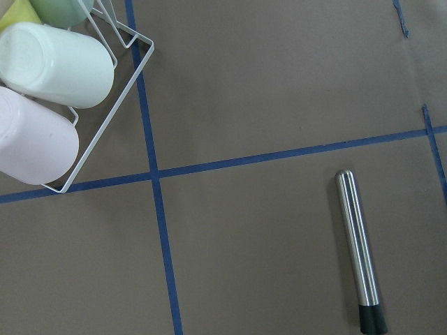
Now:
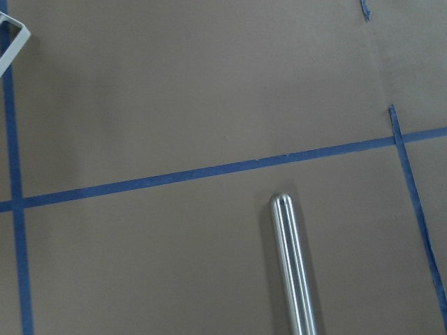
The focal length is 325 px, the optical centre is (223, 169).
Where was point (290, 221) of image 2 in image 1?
[352, 190]
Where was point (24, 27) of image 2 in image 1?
[152, 44]
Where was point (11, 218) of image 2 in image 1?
[151, 184]
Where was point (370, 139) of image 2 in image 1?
[408, 130]
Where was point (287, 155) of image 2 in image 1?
[346, 142]
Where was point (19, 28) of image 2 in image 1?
[149, 44]
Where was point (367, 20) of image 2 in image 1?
[405, 38]
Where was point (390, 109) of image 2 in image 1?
[423, 108]
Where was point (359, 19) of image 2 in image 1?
[399, 37]
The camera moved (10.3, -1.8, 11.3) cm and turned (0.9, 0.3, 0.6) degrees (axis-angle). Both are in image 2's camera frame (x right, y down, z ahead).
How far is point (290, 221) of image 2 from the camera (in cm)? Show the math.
Same point in image 1: (352, 190)
Lens distortion: small
With the camera's turn undone = (352, 190) rotated by (-0.9, -0.3, -0.6) degrees = (350, 194)
Shift in x = 350 - 290 = 60 px
Pixels from centre = 350 - 223 = 127 px
Depth = (focal length * move right - pixels from centre * move ahead) / shift = (325 * 10.3 - 127 * 11.3) / 60 = (3347.5 - 1435.1) / 60 = 1912.4 / 60 = 31.9 cm
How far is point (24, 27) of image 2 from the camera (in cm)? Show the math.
Same point in image 1: (152, 44)
Lens distortion: small
With the camera's turn undone = (152, 44) rotated by (-0.9, -0.3, -0.6) degrees = (149, 50)
Shift in x = 149 - 24 = 125 px
Pixels from centre = 149 - 223 = -74 px
Depth = (focal length * move right - pixels from centre * move ahead) / shift = (325 * 10.3 - (-74) * 11.3) / 125 = (3347.5 - (-836.2)) / 125 = 4183.7 / 125 = 33.5 cm
